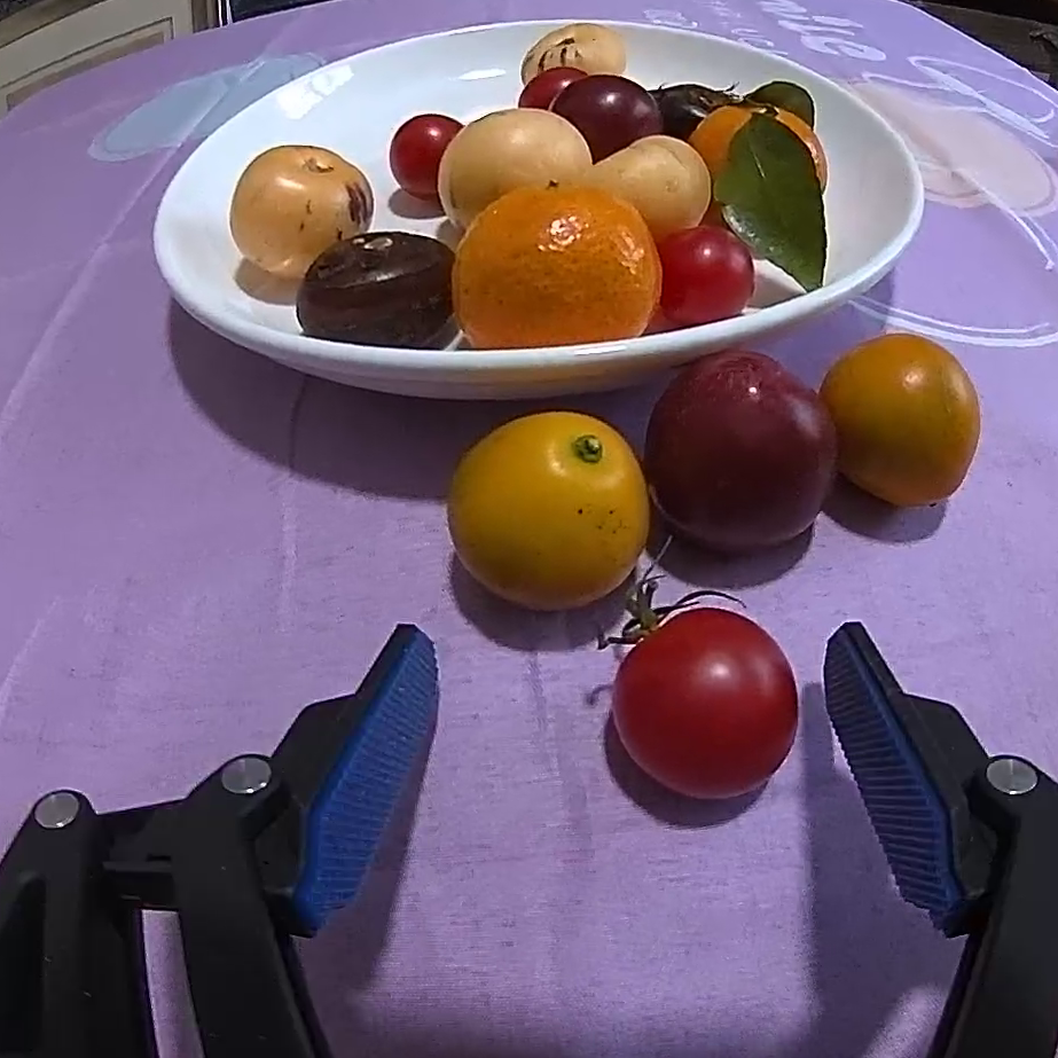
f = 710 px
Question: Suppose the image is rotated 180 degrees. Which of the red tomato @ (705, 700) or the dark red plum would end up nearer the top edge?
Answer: The red tomato

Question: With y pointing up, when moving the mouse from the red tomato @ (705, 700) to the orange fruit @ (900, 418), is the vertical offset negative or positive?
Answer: Positive

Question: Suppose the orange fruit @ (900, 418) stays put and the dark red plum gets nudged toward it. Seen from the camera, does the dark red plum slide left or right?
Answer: Right

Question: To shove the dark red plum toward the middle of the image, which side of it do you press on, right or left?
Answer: Right

